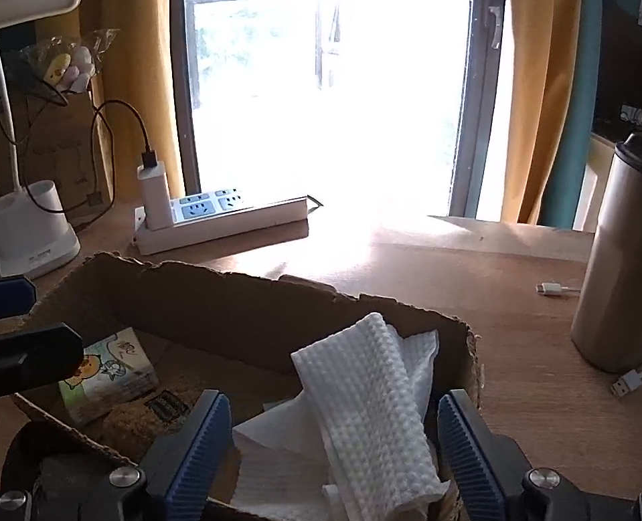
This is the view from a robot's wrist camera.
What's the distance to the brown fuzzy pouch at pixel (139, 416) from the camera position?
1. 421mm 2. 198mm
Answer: 2
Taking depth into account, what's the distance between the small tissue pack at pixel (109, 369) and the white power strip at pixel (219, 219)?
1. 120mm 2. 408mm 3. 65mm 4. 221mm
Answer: 4
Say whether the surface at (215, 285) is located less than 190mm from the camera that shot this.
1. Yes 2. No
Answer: 2
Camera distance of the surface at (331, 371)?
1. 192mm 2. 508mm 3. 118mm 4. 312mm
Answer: 1
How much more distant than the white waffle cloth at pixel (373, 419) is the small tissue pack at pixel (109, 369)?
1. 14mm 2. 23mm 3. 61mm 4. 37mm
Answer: 3
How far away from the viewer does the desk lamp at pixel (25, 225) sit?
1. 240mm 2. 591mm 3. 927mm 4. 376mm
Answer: 4
